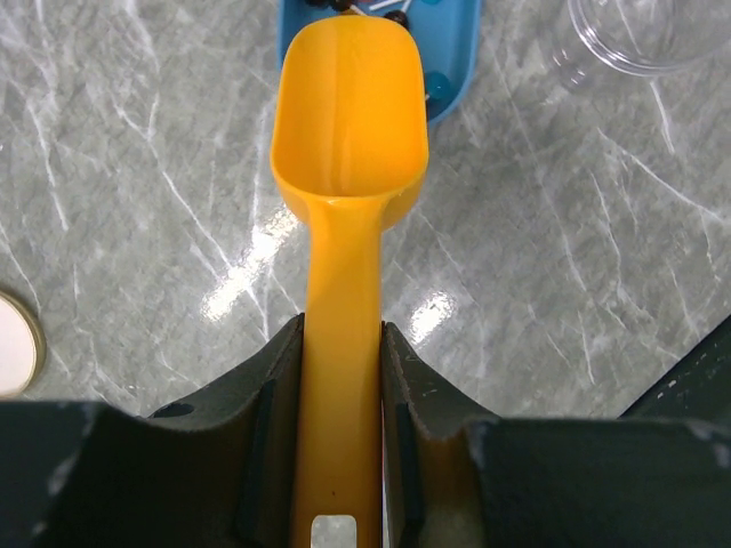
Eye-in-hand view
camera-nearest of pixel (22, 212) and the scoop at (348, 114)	the scoop at (348, 114)
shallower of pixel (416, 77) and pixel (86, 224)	pixel (416, 77)
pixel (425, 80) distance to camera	10.1in
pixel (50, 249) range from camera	11.7in
